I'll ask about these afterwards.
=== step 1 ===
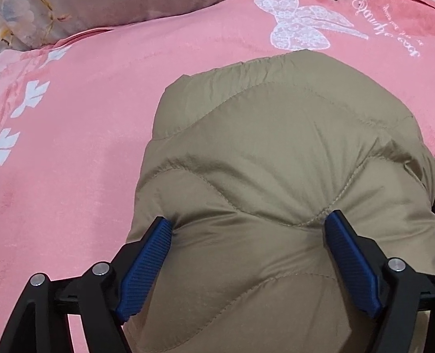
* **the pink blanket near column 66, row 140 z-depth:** 31.8 cm.
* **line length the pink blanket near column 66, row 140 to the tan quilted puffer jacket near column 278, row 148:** 32.8 cm.
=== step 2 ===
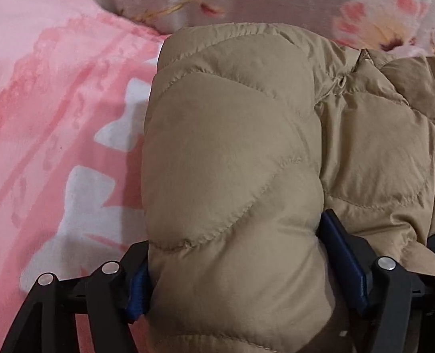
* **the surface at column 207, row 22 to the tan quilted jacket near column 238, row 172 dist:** 37.8 cm.
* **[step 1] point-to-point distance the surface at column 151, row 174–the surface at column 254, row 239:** 7.2 cm.
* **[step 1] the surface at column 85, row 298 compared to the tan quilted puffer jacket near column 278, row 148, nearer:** The surface at column 85, row 298.
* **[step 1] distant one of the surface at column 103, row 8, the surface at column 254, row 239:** The surface at column 103, row 8.
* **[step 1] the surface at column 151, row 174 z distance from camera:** 14.1 cm.
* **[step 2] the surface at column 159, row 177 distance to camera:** 11.2 cm.
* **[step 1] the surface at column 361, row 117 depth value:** 12.8 cm.
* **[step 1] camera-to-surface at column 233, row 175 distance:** 11.7 cm.
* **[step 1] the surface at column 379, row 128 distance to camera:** 12.3 cm.
